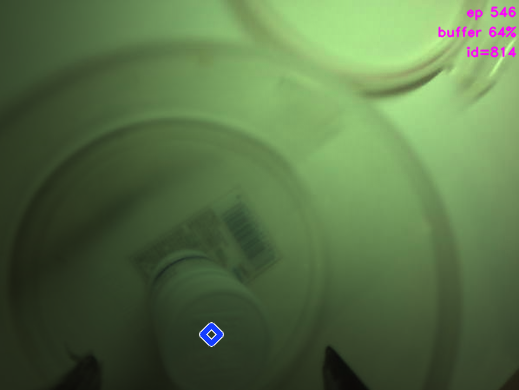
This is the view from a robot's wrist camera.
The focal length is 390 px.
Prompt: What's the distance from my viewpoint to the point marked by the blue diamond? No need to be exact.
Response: about 4 in

